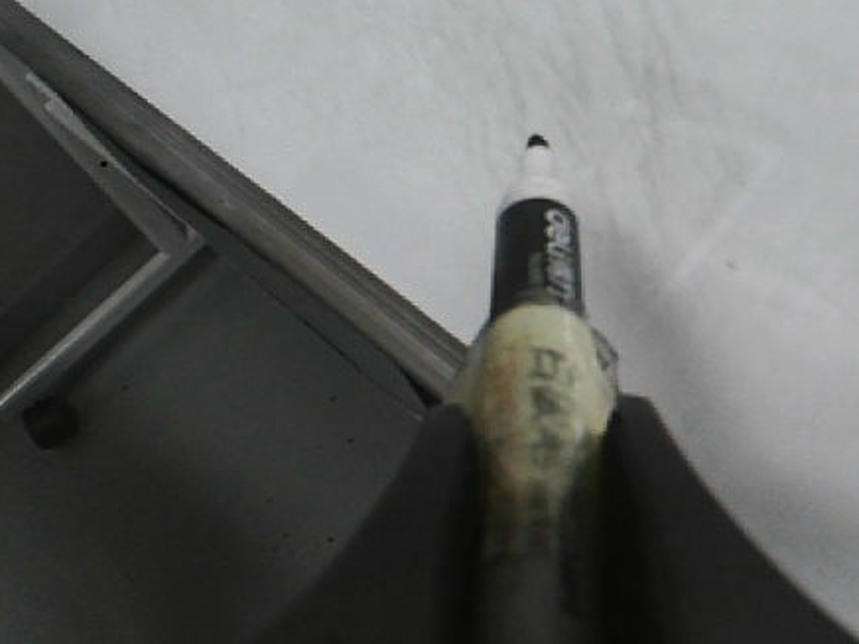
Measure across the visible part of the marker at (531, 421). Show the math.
Actual size: about 1.6 cm
Endpoints: (471, 421), (607, 421)
Size in pixels = 607 - 471 = 136 px
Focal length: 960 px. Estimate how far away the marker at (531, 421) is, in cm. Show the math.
Distance = focal length * actual size / size in pixels = 960 * 1.6 / 136 = 11.3 cm
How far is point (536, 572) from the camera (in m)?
0.09
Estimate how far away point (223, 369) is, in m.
1.22
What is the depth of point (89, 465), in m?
1.19
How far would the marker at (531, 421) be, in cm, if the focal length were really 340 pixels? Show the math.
Distance = focal length * actual size / size in pixels = 340 * 1.6 / 136 = 4.0 cm
